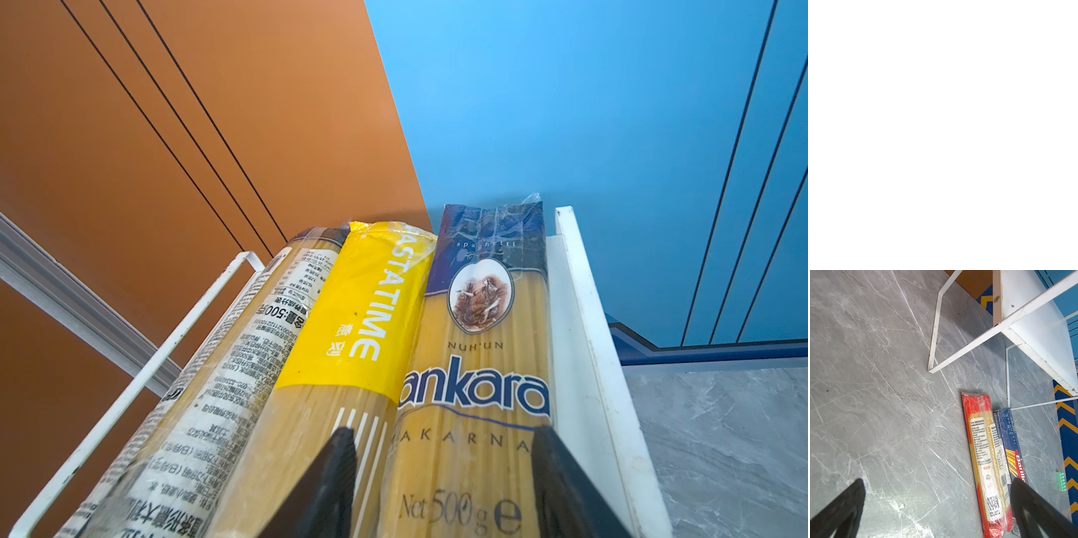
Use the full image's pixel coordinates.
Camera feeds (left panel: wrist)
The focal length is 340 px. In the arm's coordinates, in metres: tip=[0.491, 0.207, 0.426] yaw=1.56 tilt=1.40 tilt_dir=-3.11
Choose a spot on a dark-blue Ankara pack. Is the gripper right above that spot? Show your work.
Dark-blue Ankara pack: pixel (479, 376)
Spot straight below the gripper: (476, 505)
Offset right in the image ~ 0.005 m
Offset up in the image ~ 0.048 m
Image right, in the arm's axes = (cos(yaw), sin(yaw)) = (cos(1.56), sin(1.56)) = (0.011, 1.000)
Image up, in the arm's axes = (-sin(yaw), cos(yaw)) = (-1.000, 0.011)
Move = offset right * image right + offset up * image up = 0.005 * (0.011, 1.000) + 0.048 * (-1.000, 0.011) = (-0.048, 0.006) m
Goal = tip + move = (0.491, 0.207) + (-0.048, 0.006) = (0.443, 0.213) m
Distance to move = sqrt((-0.048)**2 + 0.006**2) = 0.048 m
Lined up (within 0.02 m)? 0.048 >= 0.02, so no
